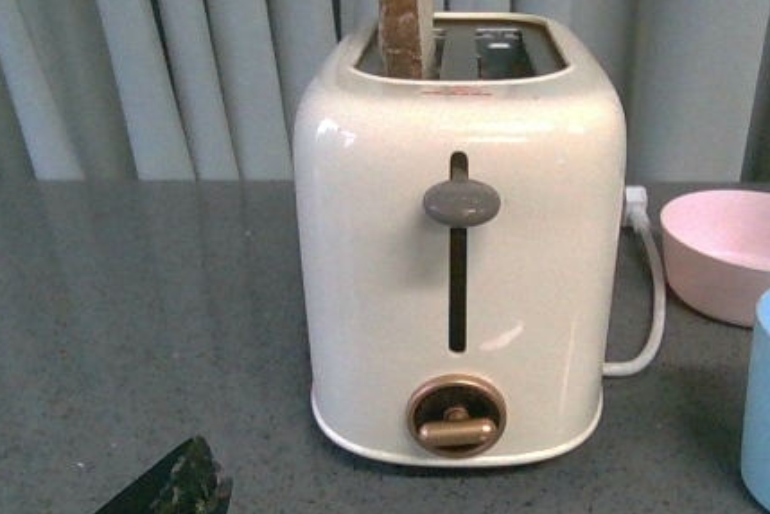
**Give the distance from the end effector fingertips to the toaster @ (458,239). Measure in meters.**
about 0.139 m

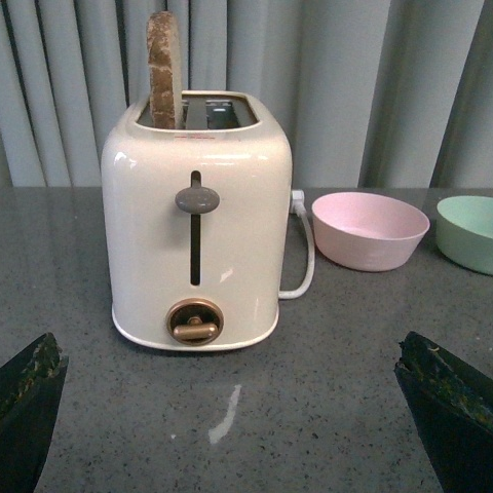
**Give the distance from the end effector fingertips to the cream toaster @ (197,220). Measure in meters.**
about 0.138 m

